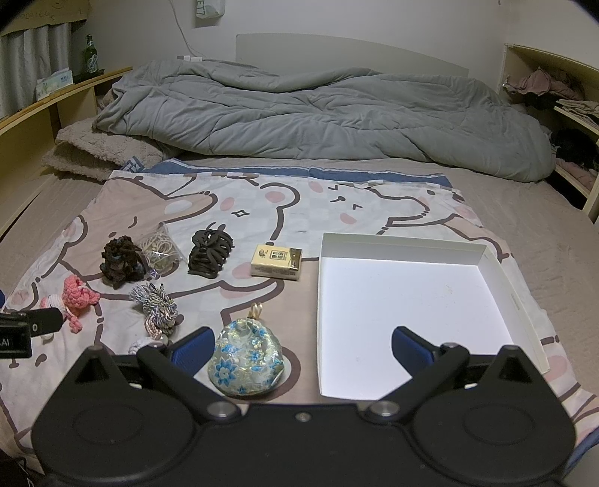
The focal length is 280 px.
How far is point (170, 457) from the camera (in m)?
0.04
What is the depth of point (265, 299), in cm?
39.8
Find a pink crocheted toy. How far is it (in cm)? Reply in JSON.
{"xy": [78, 296], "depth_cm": 32.2}
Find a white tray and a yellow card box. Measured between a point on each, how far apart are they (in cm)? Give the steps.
White tray: at (450, 291), depth ≈ 41.9 cm
Yellow card box: at (279, 262), depth ≈ 42.4 cm
Offset across the image ≈ 28.5 cm
Depth offset = 42.4 − 41.9 = 0.5 cm
Total distance = √(offset across the image² + depth offset²) = √(28.5² + 0.5²) = 28.5 cm
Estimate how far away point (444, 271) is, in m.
0.46
